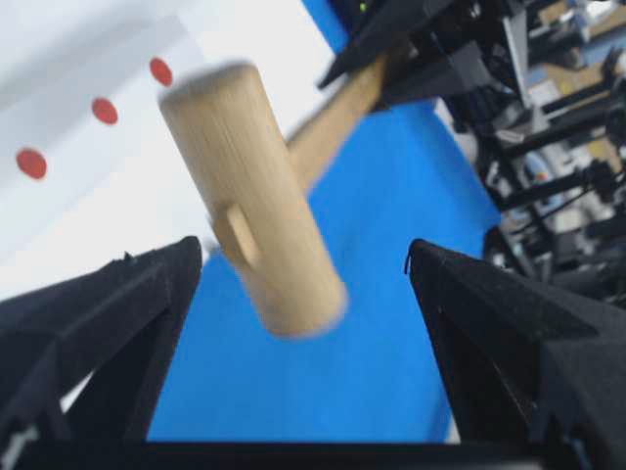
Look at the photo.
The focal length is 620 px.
The camera is separated from the spot at (281, 407) by 43.8 cm.
The distance between the lens and the spot at (485, 336) is 11.4 cm.
The extra depth of the spot at (405, 351) over the spot at (553, 365) is 49.8 cm.
Measured in 3D, the distance from the spot at (281, 407) to the spot at (610, 297) is 59.9 cm.
The segment joining the spot at (614, 359) and the spot at (405, 351) has a length of 51.0 cm.
